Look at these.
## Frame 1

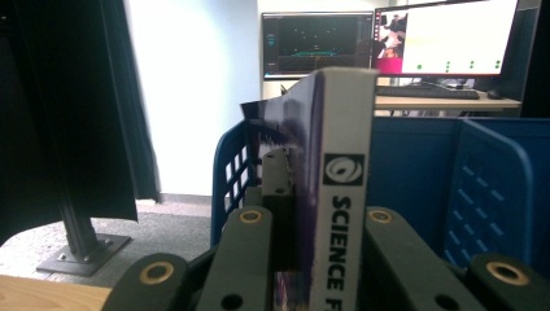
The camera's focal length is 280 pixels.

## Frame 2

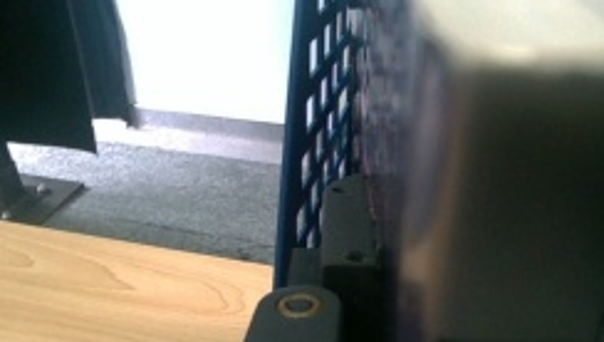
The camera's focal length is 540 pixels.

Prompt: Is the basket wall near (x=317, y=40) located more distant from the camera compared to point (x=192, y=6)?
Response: no

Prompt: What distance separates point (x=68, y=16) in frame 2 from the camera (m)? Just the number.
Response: 1.28

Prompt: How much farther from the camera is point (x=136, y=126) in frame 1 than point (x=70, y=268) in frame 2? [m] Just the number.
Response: 1.29

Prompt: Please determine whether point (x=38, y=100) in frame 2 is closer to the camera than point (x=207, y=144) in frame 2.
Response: yes

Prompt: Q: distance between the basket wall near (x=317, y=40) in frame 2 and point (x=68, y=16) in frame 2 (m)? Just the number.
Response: 1.27

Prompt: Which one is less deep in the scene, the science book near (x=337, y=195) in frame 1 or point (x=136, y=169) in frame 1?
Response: science book near (x=337, y=195) in frame 1

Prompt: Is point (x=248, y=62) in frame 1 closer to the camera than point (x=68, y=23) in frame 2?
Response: no

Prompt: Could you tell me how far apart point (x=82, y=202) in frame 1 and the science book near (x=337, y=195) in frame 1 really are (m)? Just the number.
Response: 1.62

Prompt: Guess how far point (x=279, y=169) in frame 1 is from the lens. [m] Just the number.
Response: 0.09

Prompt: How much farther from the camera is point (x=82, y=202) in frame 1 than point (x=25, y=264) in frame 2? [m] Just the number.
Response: 0.94

